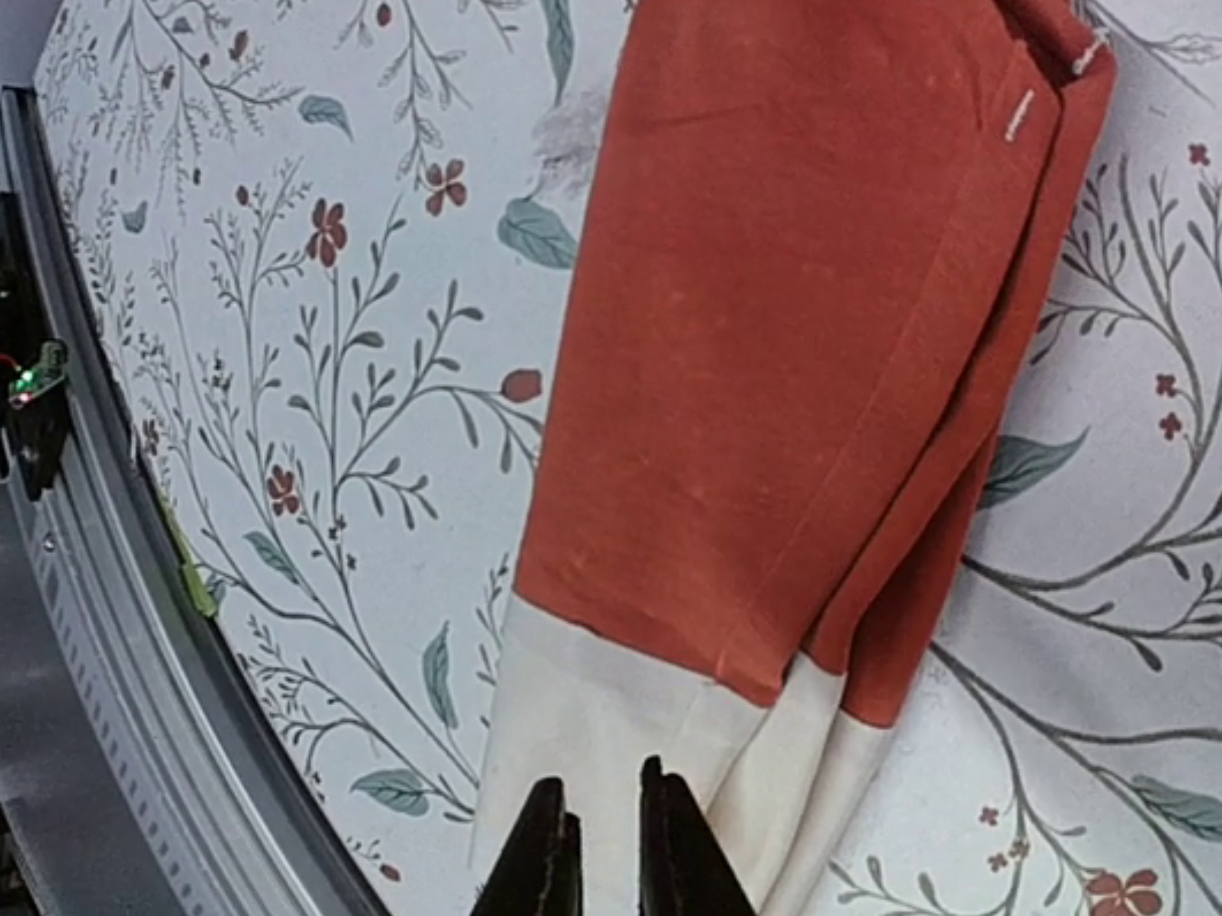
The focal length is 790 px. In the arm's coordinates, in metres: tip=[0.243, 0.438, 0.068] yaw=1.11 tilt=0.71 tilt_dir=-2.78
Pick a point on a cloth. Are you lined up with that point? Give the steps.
Cloth: at (857, 116)
Where the gripper would land if it went straight down: (739, 702)
Error right in the picture ≈ 0.025 m
Error up in the picture ≈ 0.098 m
Picture right, in the arm's axes = (cos(yaw), sin(yaw)) = (cos(1.11), sin(1.11)) = (0.445, 0.896)
Picture up, in the arm's axes = (-sin(yaw), cos(yaw)) = (-0.896, 0.445)
Move = error right × picture right + error up × picture up = 0.025 × (0.445, 0.896) + 0.098 × (-0.896, 0.445) = (-0.077, 0.066) m
Goal = tip + move = (0.243, 0.438) + (-0.077, 0.066) = (0.166, 0.504) m
Length of the move = √((-0.077)² + 0.066²) = 0.101 m
Lined up (within 0.02 m)? 0.101 ≥ 0.02, so no
